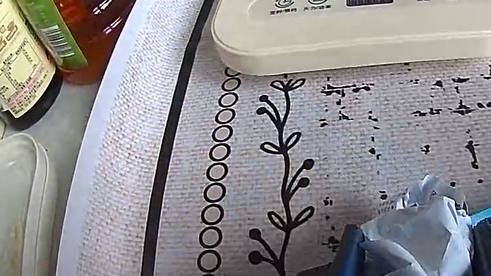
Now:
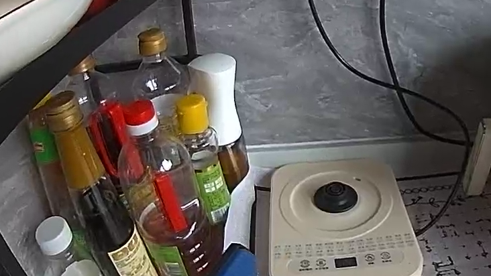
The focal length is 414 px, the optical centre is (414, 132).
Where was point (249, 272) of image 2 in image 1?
on the gripper
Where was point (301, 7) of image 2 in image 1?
out of view
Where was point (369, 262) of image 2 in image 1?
out of view
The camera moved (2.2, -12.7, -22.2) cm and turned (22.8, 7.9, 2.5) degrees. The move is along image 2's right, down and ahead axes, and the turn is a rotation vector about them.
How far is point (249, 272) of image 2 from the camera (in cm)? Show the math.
In image 1: it moves with the camera, so can't triangulate
Depth ~ 10.9 cm
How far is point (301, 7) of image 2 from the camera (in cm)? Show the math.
In image 1: out of view, so can't triangulate
Depth ~ 48.0 cm
